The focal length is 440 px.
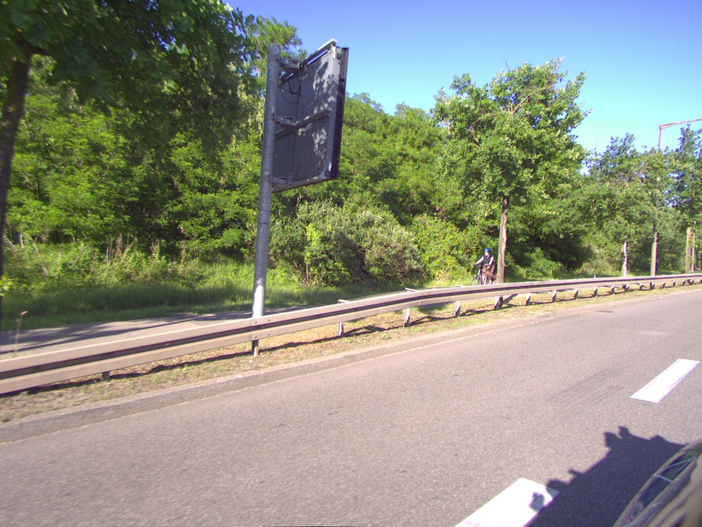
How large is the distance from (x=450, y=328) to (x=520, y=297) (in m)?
7.44

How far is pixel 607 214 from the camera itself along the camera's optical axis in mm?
20616

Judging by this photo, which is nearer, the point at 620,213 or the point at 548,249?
the point at 620,213

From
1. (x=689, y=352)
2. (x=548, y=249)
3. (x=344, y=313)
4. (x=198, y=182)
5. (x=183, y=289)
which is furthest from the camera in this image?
(x=548, y=249)

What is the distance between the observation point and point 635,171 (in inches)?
773

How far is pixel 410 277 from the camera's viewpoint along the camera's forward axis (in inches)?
739

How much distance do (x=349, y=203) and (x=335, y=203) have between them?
58.0 inches

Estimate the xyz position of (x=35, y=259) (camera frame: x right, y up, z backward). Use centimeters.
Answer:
(-923, 10, -1207)

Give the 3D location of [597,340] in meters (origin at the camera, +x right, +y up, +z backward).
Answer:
(4.64, -1.39, -8.63)

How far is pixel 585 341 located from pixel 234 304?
7.50 m

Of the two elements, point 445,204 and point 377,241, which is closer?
point 377,241

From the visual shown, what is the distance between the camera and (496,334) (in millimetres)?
9034

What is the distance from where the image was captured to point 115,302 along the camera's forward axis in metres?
9.46

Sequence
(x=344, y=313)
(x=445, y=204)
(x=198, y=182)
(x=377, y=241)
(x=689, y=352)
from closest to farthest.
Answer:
(x=344, y=313) < (x=689, y=352) < (x=198, y=182) < (x=377, y=241) < (x=445, y=204)

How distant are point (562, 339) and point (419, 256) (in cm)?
1153

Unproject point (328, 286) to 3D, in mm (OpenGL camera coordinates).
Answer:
(-791, -764, -15286)

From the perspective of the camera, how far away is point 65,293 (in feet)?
30.9

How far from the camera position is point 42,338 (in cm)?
636

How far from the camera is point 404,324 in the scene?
901 cm

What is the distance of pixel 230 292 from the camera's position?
11.7 metres

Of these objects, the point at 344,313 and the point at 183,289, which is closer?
the point at 344,313

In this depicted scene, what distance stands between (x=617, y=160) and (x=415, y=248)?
34.6 feet

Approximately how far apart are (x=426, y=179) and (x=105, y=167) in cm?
1523
